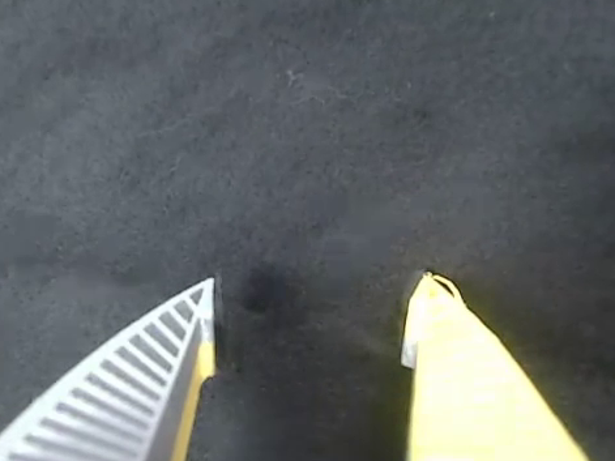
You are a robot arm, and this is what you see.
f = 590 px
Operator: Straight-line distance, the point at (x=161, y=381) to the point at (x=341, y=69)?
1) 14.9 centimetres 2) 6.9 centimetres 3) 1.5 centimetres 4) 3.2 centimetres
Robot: 2) 6.9 centimetres
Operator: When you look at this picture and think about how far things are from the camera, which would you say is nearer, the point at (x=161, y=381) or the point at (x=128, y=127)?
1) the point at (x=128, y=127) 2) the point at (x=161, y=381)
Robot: 2) the point at (x=161, y=381)
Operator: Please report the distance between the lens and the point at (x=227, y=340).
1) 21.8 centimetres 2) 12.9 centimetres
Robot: 2) 12.9 centimetres
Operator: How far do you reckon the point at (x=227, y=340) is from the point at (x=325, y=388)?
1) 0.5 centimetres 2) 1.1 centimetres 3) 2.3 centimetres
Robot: 3) 2.3 centimetres
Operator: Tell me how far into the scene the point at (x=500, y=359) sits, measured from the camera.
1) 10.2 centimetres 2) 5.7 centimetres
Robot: 1) 10.2 centimetres
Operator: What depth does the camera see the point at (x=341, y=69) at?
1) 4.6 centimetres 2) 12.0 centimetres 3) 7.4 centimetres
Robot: 2) 12.0 centimetres
